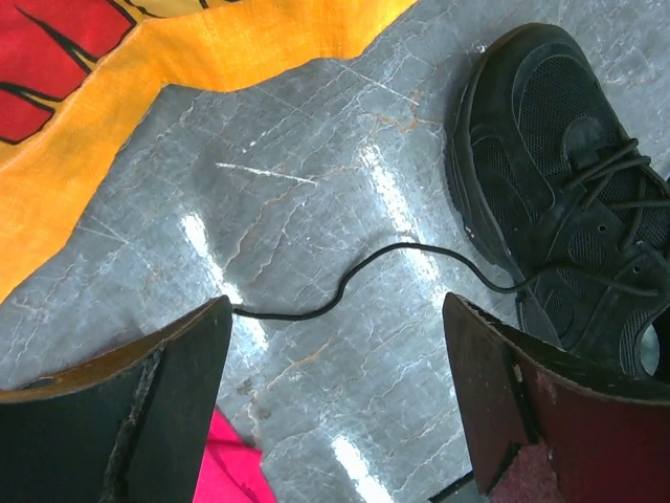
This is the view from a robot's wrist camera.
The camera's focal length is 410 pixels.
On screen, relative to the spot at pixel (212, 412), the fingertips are higher.
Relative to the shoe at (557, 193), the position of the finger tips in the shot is lower.
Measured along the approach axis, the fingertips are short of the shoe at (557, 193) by 0.10 metres.
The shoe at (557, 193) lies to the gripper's right.
